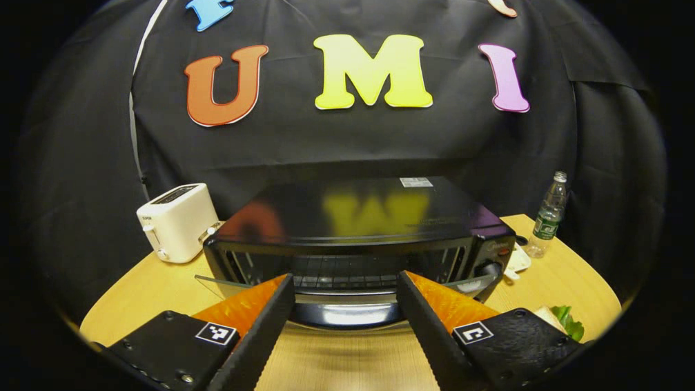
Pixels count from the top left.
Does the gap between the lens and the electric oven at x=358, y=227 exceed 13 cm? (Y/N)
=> Y
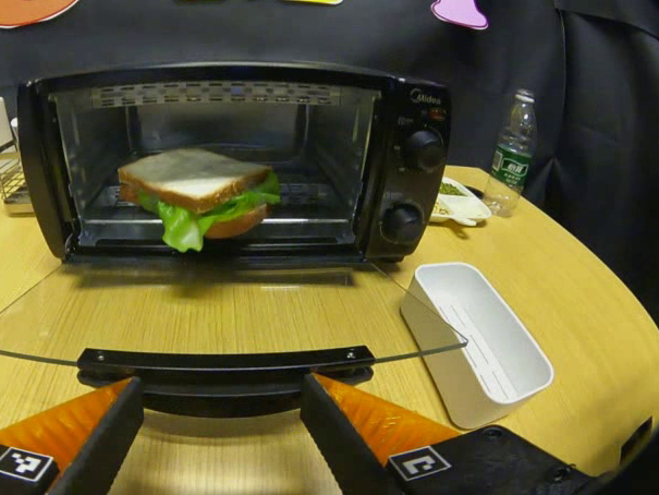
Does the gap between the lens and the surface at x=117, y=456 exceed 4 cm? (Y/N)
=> Y
